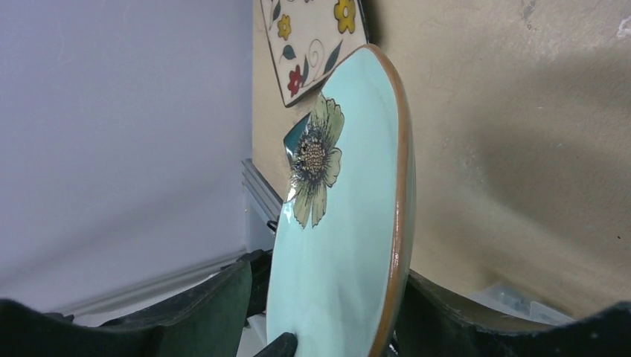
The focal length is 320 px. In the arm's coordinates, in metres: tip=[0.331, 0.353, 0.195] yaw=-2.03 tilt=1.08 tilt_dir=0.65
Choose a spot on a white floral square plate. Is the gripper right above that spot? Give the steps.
White floral square plate: pixel (314, 27)
Spot straight below the gripper: (526, 189)
Error right in the picture: about -0.270 m
Error up in the picture: about 0.134 m
Picture right, in the arm's axes = (cos(yaw), sin(yaw)) = (cos(-2.03), sin(-2.03)) = (-0.443, -0.896)
Picture up, in the arm's axes = (-sin(yaw), cos(yaw)) = (0.896, -0.443)
Move = error right * picture right + error up * picture up = -0.270 * (-0.443, -0.896) + 0.134 * (0.896, -0.443) = (0.240, 0.183) m
Target = tip + move = (0.331, 0.353) + (0.240, 0.183) = (0.571, 0.536) m
Length of the move = sqrt(0.240^2 + 0.183^2) = 0.302 m
Lined up (within 0.02 m)? 0.302 >= 0.02, so no
